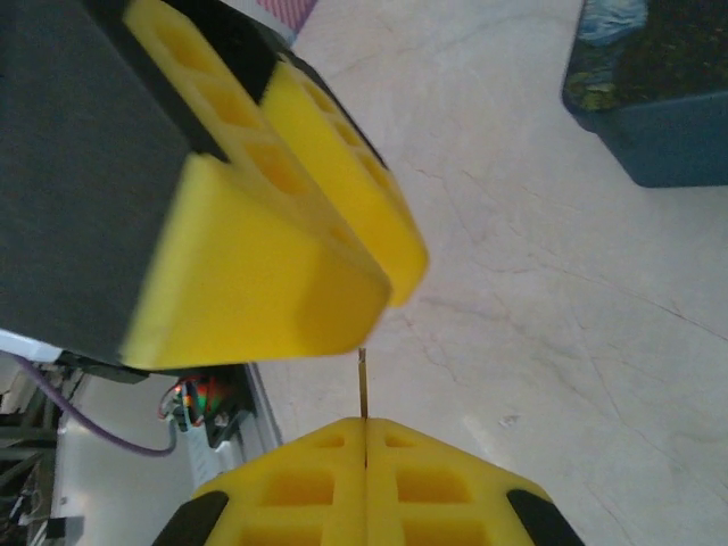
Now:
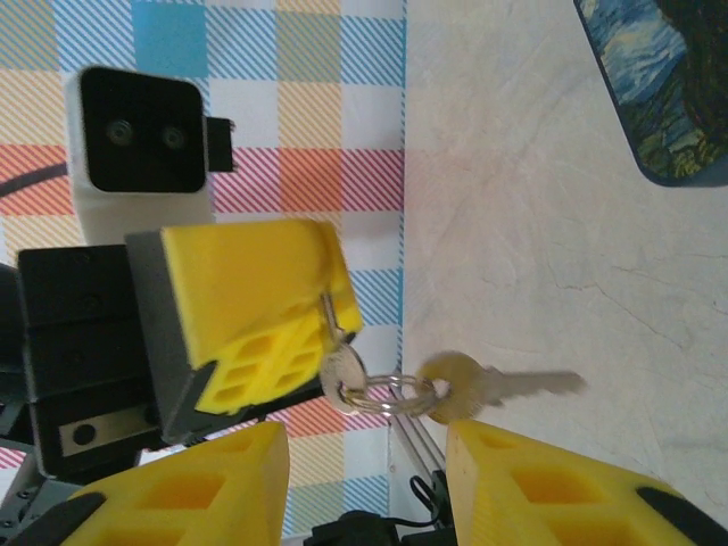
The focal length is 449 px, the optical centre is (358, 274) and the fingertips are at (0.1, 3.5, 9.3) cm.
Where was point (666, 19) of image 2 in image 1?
out of view
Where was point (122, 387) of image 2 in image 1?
out of view
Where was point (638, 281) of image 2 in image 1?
[473, 188]
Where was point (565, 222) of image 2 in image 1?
[448, 121]
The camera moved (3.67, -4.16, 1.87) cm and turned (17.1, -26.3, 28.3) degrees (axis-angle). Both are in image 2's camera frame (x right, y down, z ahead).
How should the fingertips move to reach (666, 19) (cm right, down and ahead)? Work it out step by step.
Same point in image 1: out of view, so can't triangulate
Depth ≈ 11.7 cm
Right of the camera = (x − centre x) × depth ÷ focal length = (666 − 358) × 11.7 ÷ 449 = 8.0 cm
Down from the camera = (y − centre y) × depth ÷ focal length = (19 − 274) × 11.7 ÷ 449 = -6.6 cm
Offset = (right, down, depth) − fingertips = (8.0, -6.6, 11.7) − (0.1, 3.5, 9.3) = (7.9, -10.1, 2.4) cm
Between the fingers? no
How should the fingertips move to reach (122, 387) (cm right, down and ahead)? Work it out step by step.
Same point in image 1: out of view, so can't triangulate
Depth ≈ 14.3 cm
Right of the camera = (x − centre x) × depth ÷ focal length = (122 − 358) × 14.3 ÷ 449 = -7.5 cm
Down from the camera = (y − centre y) × depth ÷ focal length = (387 − 274) × 14.3 ÷ 449 = 3.6 cm
Offset = (right, down, depth) − fingertips = (-7.5, 3.6, 14.3) − (0.1, 3.5, 9.3) = (-7.6, 0.1, 5.0) cm
Between the fingers? no
